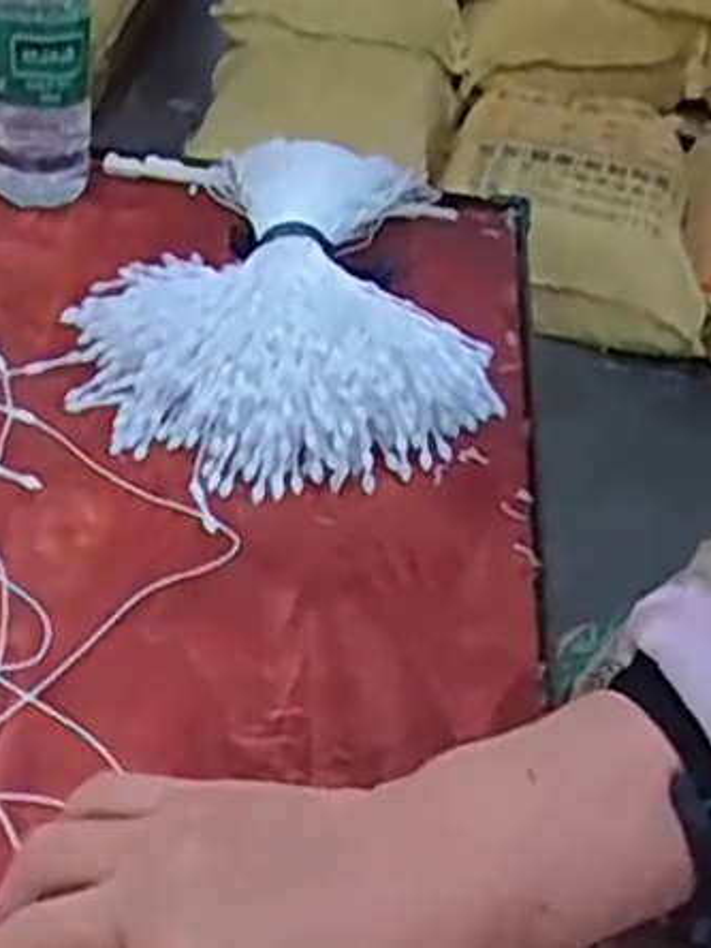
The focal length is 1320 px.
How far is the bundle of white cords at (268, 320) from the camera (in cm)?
68.8
